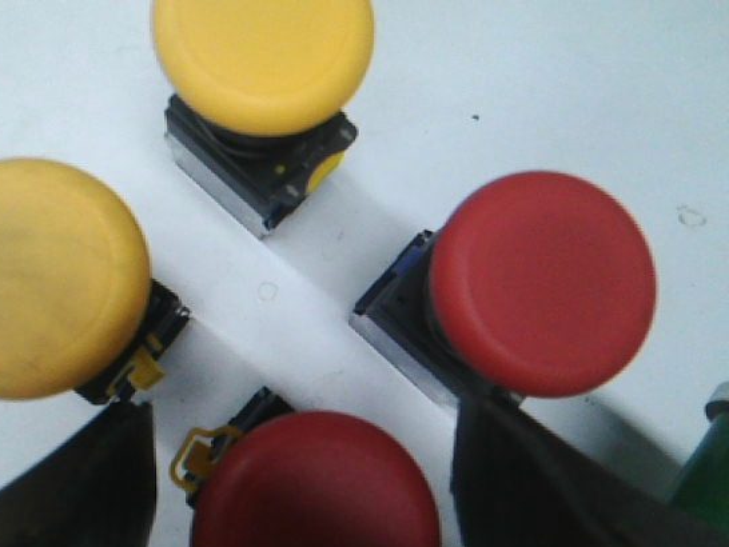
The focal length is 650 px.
Using only one horizontal arrow key, which one, left or right, walks a crosshair from the yellow button at (24, 266) onto the red button at (544, 270)?
[A] right
[B] left
-> A
In a left-right mirrored copy of the photo, which side of the yellow button at (24, 266) is the red button at (544, 270) on, left or right?
[A] right
[B] left
-> B
